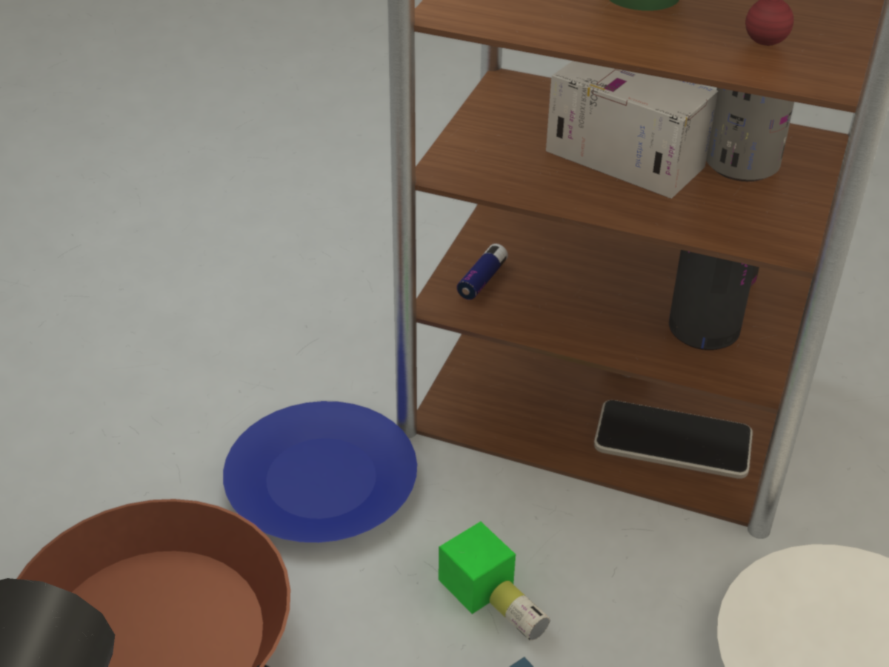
1. Tell me the distance from the viewpoint to point (463, 333).
112.4 centimeters
2. Which is farther away in this picture, the ball at (769, 21) or the battery at (519, 611)?
the battery
3. what depth is the phone at (674, 439) at
121.2 centimeters
4. What distance is the plate at (320, 471) from the camera at?
118.6 centimeters
5. Report the depth value at point (876, 193).
158.2 centimeters
6. Which one is deeper in the image, point (292, 220) or point (861, 623)?
point (292, 220)
